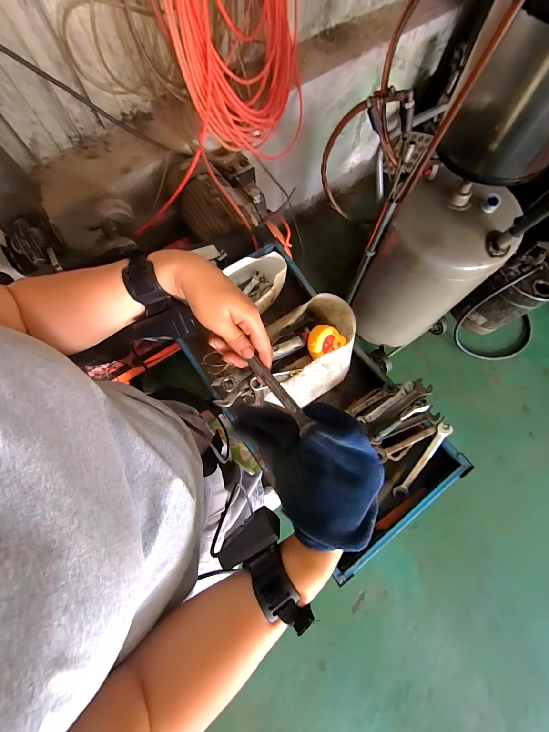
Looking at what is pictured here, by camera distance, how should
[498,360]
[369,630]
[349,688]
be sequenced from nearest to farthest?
1. [349,688]
2. [369,630]
3. [498,360]

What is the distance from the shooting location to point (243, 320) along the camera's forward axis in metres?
0.300

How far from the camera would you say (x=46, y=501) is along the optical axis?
6.58 inches

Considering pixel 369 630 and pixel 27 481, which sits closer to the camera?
pixel 27 481

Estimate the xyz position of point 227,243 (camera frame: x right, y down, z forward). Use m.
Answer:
(-0.131, -0.342, 0.801)

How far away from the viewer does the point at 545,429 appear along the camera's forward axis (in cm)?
127.3

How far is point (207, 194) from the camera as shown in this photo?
2.810ft

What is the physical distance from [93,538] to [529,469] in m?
1.692

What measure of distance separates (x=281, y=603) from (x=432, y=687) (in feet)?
4.204

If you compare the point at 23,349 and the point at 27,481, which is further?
the point at 23,349

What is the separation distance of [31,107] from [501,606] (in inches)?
93.00

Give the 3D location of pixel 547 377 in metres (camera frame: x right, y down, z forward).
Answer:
(1.294, 0.055, 1.363)

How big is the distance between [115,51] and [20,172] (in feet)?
1.502

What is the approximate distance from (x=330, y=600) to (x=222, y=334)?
60.47 inches

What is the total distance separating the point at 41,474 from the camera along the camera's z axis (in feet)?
0.557

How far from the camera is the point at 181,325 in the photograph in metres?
0.310

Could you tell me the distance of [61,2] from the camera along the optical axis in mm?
691

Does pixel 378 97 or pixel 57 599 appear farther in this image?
pixel 378 97

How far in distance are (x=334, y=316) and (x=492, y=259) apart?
46.5 cm

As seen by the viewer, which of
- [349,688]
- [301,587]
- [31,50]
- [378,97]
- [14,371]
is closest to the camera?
[14,371]

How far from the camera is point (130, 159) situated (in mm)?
927

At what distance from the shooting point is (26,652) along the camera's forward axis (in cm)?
13.3

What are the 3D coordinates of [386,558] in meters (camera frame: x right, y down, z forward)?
(0.504, 0.867, 1.299)
